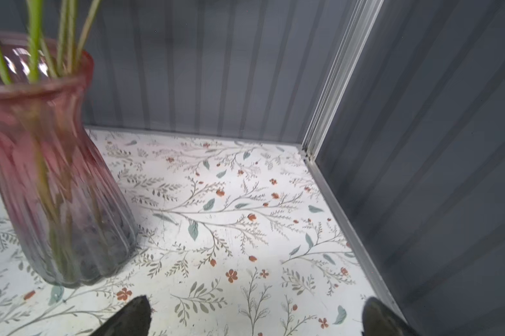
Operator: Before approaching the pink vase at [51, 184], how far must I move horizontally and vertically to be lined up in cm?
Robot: 16.0 cm to the left, 1.1 cm up
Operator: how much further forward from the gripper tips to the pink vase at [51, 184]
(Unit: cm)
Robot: around 9.4 cm
